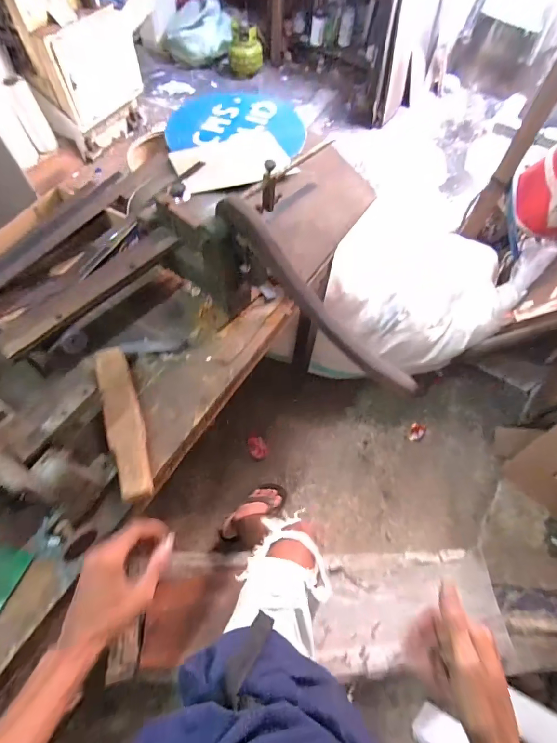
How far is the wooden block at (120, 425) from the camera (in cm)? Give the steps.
Endpoints: (111, 347), (138, 500)
Physical size ≈ 27.1 cm
Size in pixels = √((138 - 111)² + (500 - 347)²) = 155 px
Focal length ≈ 370 px
Depth = focal length · physical size / size in pixels = 370 · 27.1 / 155 = 64.7 cm
